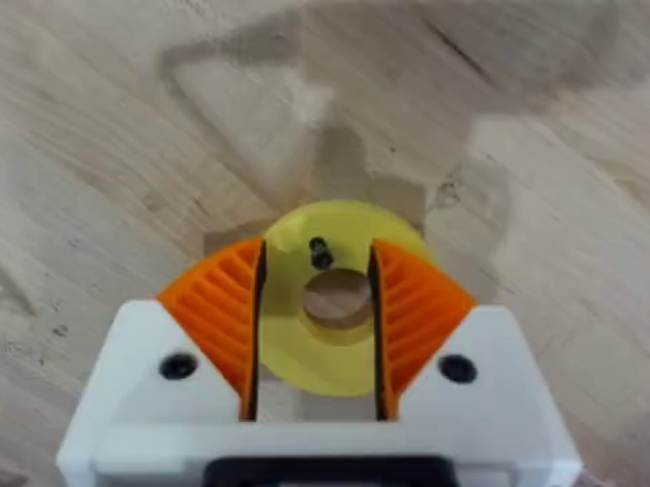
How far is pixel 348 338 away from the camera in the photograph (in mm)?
226

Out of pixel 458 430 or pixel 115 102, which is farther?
pixel 115 102

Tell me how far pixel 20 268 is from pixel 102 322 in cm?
4.5

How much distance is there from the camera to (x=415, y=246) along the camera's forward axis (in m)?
0.213

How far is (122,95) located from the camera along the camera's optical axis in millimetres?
204

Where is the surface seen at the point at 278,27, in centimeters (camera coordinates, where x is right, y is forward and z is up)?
(-1.9, 19.7, 8.7)

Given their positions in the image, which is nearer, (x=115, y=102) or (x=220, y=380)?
(x=220, y=380)

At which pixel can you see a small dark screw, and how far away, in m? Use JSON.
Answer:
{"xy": [320, 253], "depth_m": 0.207}

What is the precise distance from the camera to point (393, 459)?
0.360 ft

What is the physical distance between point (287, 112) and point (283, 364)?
11.2cm

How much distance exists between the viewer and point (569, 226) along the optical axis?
0.224 metres

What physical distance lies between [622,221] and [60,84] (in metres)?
0.250

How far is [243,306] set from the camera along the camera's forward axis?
0.167 m

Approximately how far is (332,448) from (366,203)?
119 mm

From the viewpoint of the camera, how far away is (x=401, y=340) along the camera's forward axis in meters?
0.155

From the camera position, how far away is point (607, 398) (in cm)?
25.2

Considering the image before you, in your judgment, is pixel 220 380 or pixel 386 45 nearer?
pixel 220 380

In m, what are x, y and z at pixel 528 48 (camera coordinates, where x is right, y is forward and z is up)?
(0.082, 0.201, 0.079)
